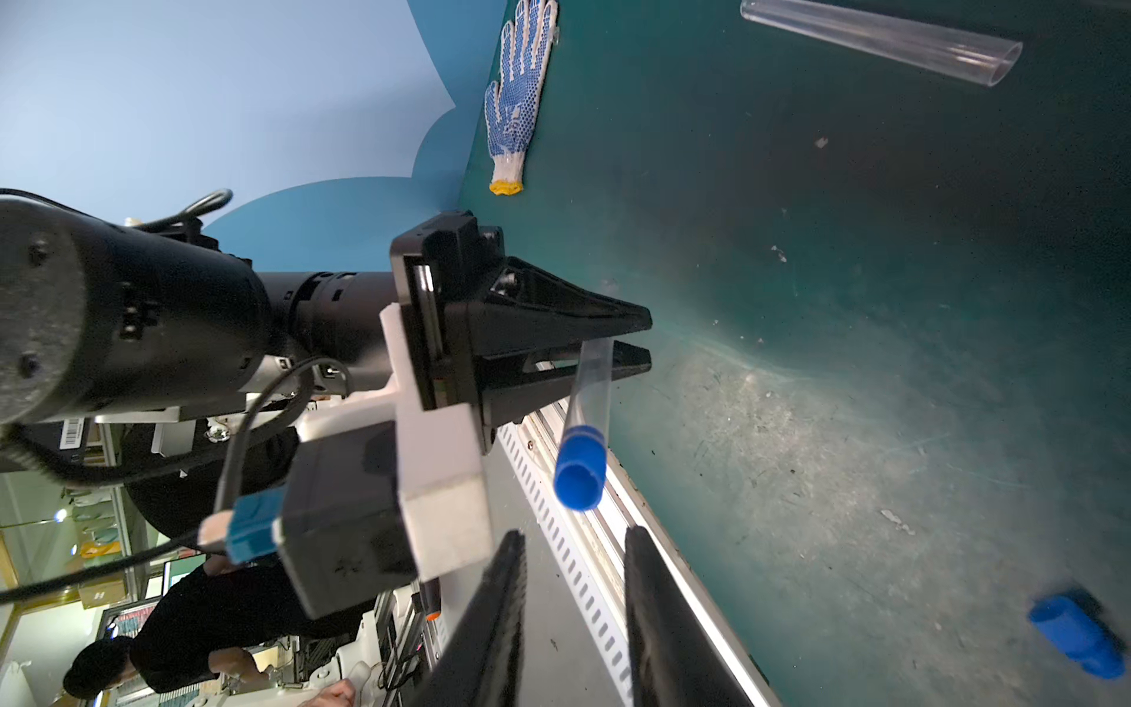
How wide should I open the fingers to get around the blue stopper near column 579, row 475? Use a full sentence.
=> In reality, the blue stopper near column 579, row 475 is 1.3 centimetres wide.
